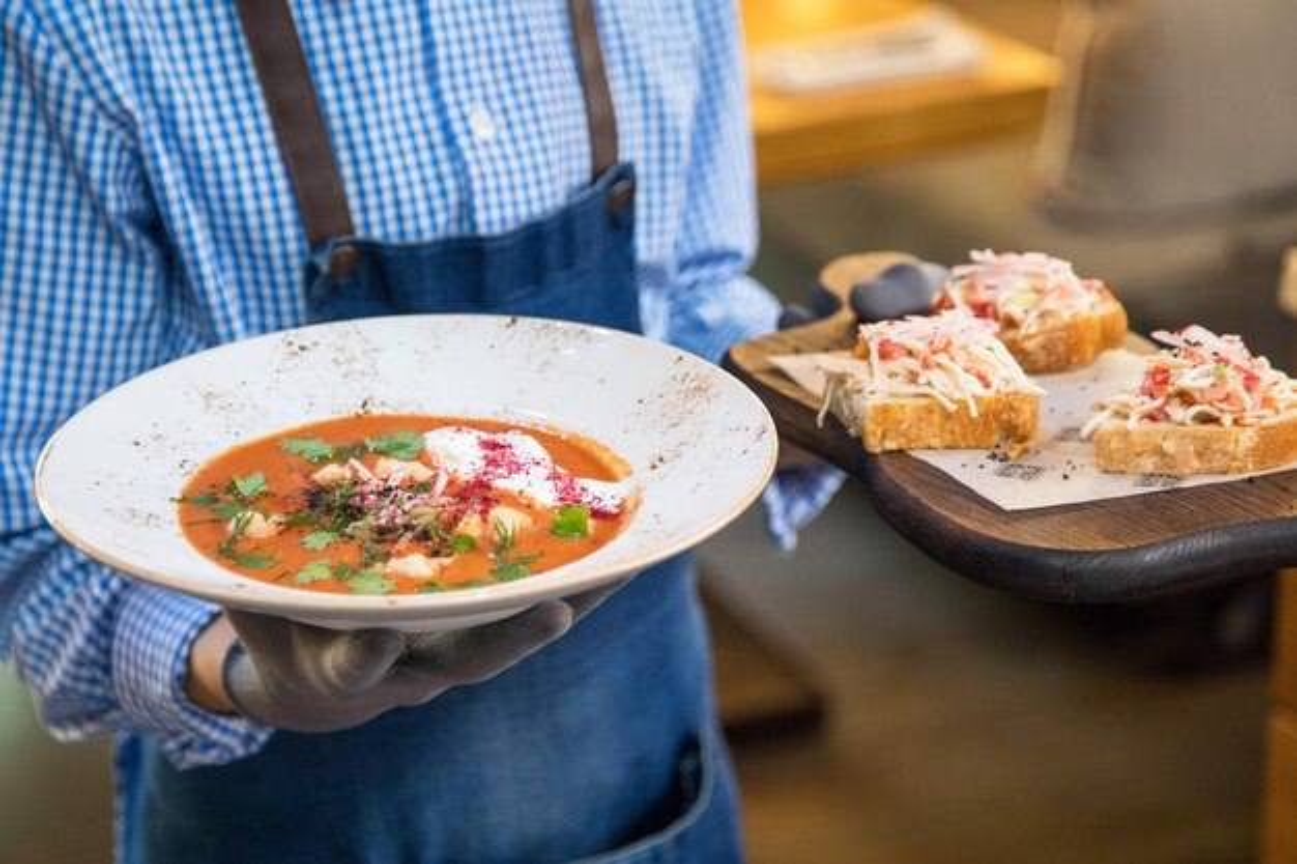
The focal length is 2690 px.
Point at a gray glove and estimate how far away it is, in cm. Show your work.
Pixel: (373, 661)
Edge pixels: (228, 686), (622, 583)
Size in the image = √((622 − 228)² + (686 − 583)²) = 407 px
True size ≈ 15.1 cm
Depth = focal length × true size ÷ size in the image = 2690 × 15.1 ÷ 407 = 99.8 cm
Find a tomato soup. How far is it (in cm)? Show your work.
Pixel: (407, 502)
Edge pixels: (179, 510), (635, 494)
Size in the image = √((635 − 179)² + (510 − 494)²) = 456 px
True size ≈ 16.6 cm
Depth = focal length × true size ÷ size in the image = 2690 × 16.6 ÷ 456 = 97.9 cm
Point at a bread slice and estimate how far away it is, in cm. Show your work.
Pixel: (935, 419)
Edge pixels: (827, 407), (1039, 425)
Size in the image = √((1039 − 827)² + (425 − 407)²) = 213 px
True size ≈ 8.5 cm
Depth = focal length × true size ÷ size in the image = 2690 × 8.5 ÷ 213 = 107.3 cm
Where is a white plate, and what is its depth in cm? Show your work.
Pixel: (415, 378)
Edge pixels: (36, 477), (769, 421)
Size in the image = √((769 − 36)² + (477 − 421)²) = 735 px
True size ≈ 27.8 cm
Depth = focal length × true size ÷ size in the image = 2690 × 27.8 ÷ 735 = 101.7 cm
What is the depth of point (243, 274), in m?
1.148
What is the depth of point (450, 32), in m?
1.158
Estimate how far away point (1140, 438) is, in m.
1.030
